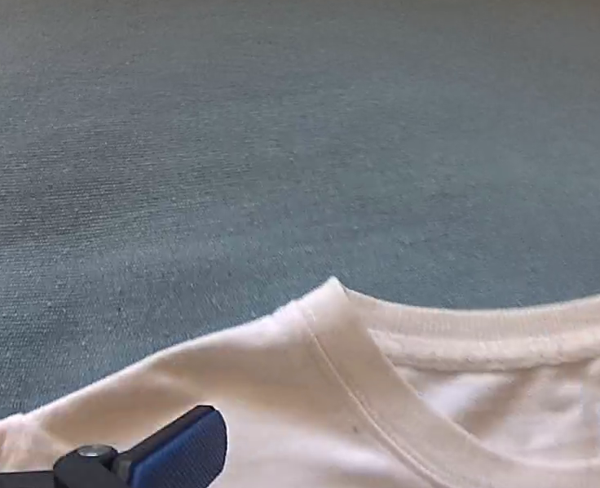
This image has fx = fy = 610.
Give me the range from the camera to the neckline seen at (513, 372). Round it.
19 centimeters
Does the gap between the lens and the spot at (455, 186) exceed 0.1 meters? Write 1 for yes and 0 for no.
1
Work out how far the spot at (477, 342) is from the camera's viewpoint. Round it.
19 centimeters
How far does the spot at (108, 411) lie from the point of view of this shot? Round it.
17 centimeters
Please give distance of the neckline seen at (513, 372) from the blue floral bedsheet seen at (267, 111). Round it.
14 centimeters
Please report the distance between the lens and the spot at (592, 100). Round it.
29 centimeters
